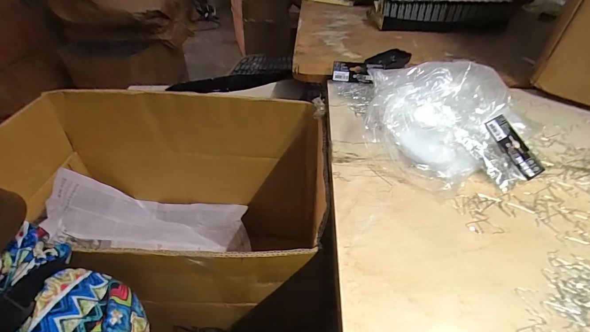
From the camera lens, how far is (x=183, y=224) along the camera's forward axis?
2.809 ft

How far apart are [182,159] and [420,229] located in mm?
572

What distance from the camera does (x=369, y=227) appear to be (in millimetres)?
369

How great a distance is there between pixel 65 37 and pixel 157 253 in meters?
1.36

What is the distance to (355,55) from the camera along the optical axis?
708mm

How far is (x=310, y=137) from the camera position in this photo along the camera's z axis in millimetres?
667

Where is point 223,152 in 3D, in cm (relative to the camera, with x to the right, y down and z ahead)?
(-16.6, -3.1, 71.7)

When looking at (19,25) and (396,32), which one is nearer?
(396,32)

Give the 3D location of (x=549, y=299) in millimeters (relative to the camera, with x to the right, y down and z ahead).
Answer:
(251, 131, 304)

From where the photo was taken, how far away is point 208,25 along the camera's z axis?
2468 millimetres

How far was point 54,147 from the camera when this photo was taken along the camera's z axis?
0.66 metres

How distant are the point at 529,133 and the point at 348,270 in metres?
0.40

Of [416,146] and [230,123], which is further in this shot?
[230,123]

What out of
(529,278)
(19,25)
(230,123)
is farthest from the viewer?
(19,25)

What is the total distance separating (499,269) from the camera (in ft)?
1.08

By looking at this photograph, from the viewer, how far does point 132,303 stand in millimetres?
299

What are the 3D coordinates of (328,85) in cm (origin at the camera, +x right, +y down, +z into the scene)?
(6.7, -16.2, 61.9)

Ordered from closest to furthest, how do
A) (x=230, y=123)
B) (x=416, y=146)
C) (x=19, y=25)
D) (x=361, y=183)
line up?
1. (x=361, y=183)
2. (x=416, y=146)
3. (x=230, y=123)
4. (x=19, y=25)

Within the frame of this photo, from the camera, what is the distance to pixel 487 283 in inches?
12.49

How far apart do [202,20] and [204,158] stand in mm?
2192

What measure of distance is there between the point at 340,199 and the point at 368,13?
737mm

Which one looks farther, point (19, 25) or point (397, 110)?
point (19, 25)

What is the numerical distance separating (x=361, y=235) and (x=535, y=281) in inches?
7.10
